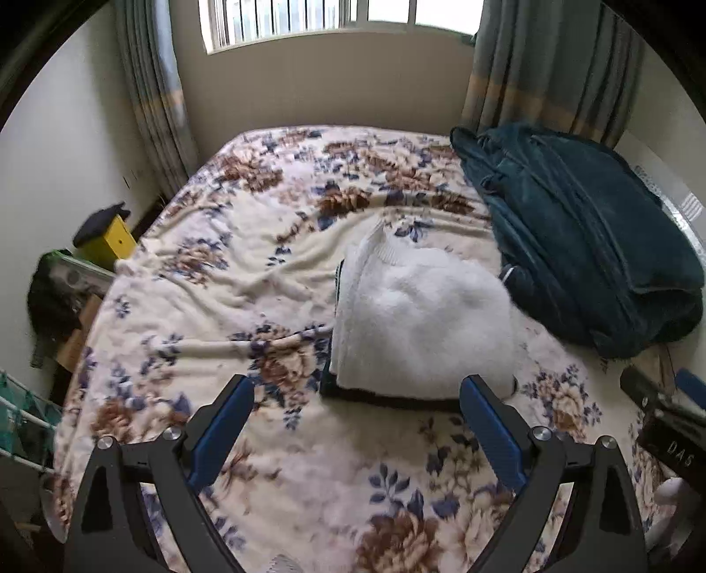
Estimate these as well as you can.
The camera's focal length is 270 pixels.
> how much farther is the bulky dark teal blanket at (582,247) compared to the folded white knit garment at (419,316)
Measure in centimetres.
9.9
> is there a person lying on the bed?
no, nobody's there
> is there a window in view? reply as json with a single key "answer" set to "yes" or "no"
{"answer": "yes"}
> Find the depth of the flowered bedspread at (219,308). Measure in centimetres.
47.2
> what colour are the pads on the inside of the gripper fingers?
the pads on the gripper fingers are blue.
